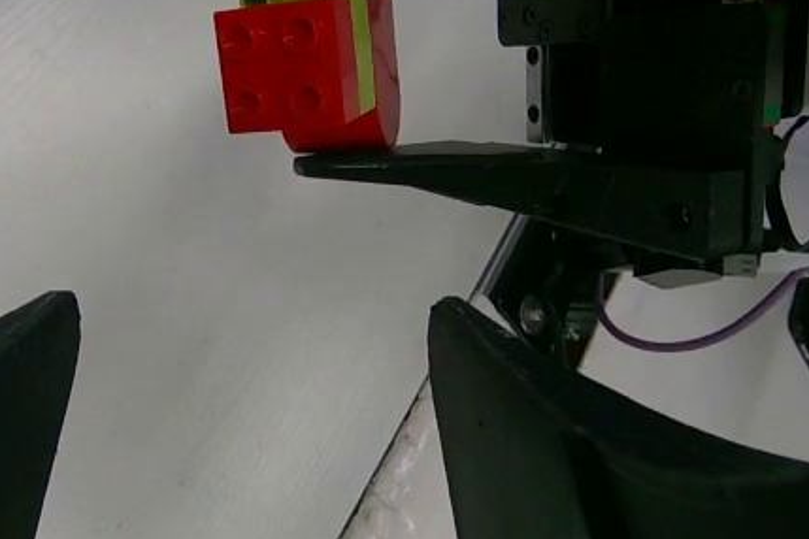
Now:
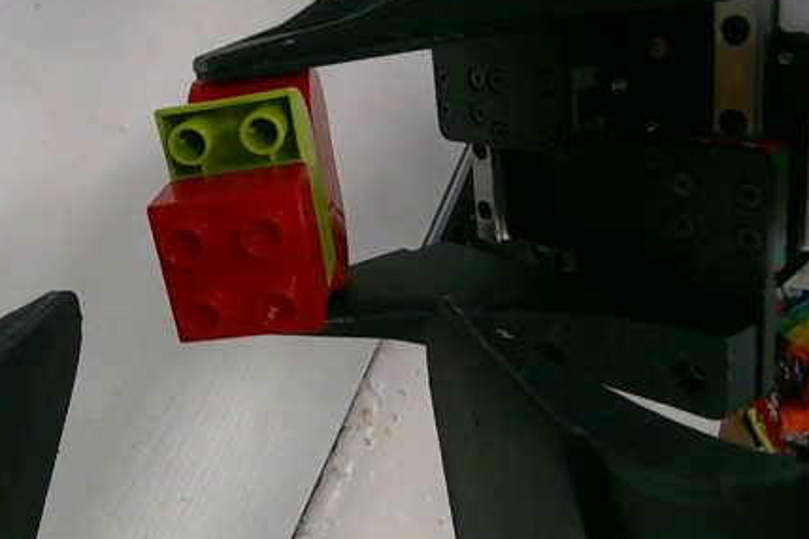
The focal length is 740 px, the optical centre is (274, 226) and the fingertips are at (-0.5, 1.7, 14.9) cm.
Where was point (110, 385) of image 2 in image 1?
[199, 332]
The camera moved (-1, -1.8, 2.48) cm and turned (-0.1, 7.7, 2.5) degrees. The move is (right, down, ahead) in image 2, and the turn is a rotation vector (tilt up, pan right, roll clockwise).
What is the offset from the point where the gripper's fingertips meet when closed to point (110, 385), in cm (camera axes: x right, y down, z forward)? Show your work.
Match in image 1: (199, 332)
Lens distortion: small
Without the rotation = (199, 332) rotated by (0.1, -7.7, -2.5) degrees = (101, 339)
Shift in y = 339 - 385 = -46 px
Pixels from centre = 339 - 226 = 113 px
Depth = (focal length × move down - pixels from centre × move ahead) / shift = (740 × (-1.8) - 113 × 2.48) / (-46) = (-1332 - 280.24) / (-46) = -1612.24 / (-46) = 35.0 cm
Right of the camera = (x - centre x) × depth / focal length = (110 - 274) × 35.0 / 740 = -7.8 cm
Down from the camera = (y - centre y) × depth / focal length = (385 - 226) × 35.0 / 740 = 7.5 cm
Offset = (right, down, depth) - fingertips = (-7.8, 7.5, 35.0) - (-0.5, 1.7, 14.9) = (-7.3, 5.8, 20.1) cm
Between the fingers? no
